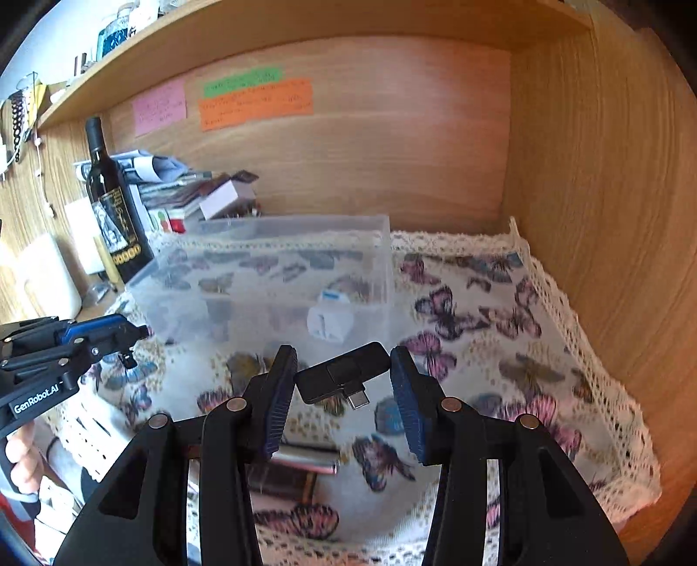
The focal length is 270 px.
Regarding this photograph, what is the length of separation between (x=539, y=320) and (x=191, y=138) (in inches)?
23.75

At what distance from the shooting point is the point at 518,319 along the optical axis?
247 mm

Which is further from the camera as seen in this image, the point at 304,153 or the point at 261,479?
the point at 304,153

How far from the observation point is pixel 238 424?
6.6cm

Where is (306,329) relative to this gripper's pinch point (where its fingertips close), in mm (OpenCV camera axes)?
(-28, -6, 70)

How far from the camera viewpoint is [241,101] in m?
0.34

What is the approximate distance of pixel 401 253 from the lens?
36.9 centimetres

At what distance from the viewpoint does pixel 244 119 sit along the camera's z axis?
1.175 ft

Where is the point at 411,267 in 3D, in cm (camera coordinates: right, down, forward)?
(8.8, -2.8, 33.9)

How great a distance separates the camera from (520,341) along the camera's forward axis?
0.22 metres

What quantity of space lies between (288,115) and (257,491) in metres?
0.46

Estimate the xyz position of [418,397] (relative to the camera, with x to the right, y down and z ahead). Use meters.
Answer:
(0.024, 0.034, 0.077)

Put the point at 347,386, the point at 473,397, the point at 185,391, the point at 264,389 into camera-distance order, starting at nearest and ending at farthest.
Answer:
the point at 264,389 < the point at 347,386 < the point at 473,397 < the point at 185,391

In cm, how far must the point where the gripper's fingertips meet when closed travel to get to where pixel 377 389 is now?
8.9

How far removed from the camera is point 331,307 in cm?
18.0

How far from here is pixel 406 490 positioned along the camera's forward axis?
0.417ft

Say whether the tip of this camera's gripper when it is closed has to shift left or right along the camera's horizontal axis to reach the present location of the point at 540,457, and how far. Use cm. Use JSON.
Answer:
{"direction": "right", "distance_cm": 5.3}

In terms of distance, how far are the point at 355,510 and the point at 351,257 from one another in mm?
303

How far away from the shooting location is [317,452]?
15.5cm

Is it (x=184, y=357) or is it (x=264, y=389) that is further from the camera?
(x=184, y=357)

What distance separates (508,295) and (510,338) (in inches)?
2.99

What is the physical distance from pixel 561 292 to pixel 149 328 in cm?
47.4

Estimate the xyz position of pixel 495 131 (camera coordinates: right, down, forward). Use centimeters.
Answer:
(24.1, -24.8, 31.9)

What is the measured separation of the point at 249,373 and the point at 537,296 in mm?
330

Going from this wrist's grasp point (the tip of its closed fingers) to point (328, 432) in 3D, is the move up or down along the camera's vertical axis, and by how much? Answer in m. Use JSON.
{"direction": "down", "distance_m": 0.067}

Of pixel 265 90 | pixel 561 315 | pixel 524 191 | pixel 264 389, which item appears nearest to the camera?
pixel 264 389

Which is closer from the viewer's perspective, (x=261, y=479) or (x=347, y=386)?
(x=347, y=386)
